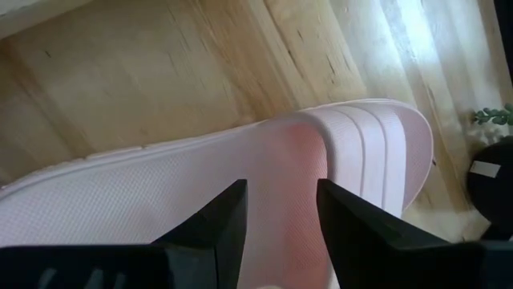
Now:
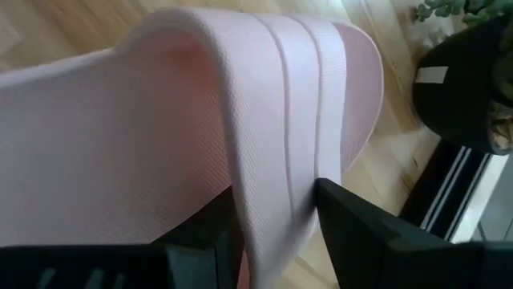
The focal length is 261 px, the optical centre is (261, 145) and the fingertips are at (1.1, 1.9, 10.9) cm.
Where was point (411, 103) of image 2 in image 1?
[465, 190]
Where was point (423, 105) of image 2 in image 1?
[476, 193]
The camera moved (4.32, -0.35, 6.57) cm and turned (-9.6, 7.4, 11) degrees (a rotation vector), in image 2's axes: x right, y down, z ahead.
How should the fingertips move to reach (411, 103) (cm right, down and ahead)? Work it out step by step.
Same point in image 1: (465, 190)
Lens distortion: small
With the camera's turn undone = (465, 190) rotated by (9.6, -7.4, -11) degrees = (415, 111)
Disparity in y = 111 − 103 = 8 px, too small to triangulate
Estimated depth ≈ 23.9 cm
Right of the camera ≈ 13.9 cm
Down from the camera ≈ -3.9 cm
From the fingertips = (right, down, depth) − fingertips = (13.9, -3.9, 23.9) − (1.1, 1.9, 10.9) = (12.8, -5.8, 13.0) cm
Between the fingers? no
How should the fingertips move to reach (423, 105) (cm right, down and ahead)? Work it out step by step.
Same point in image 1: (476, 193)
Lens distortion: small
With the camera's turn undone = (476, 193) rotated by (9.6, -7.4, -11) degrees = (425, 112)
Disparity in y = 112 − 105 = 7 px, too small to triangulate
Estimated depth ≈ 22.3 cm
Right of the camera ≈ 14.0 cm
Down from the camera ≈ -3.5 cm
From the fingertips = (right, down, depth) − fingertips = (14.0, -3.5, 22.3) − (1.1, 1.9, 10.9) = (12.9, -5.4, 11.4) cm
Between the fingers? no
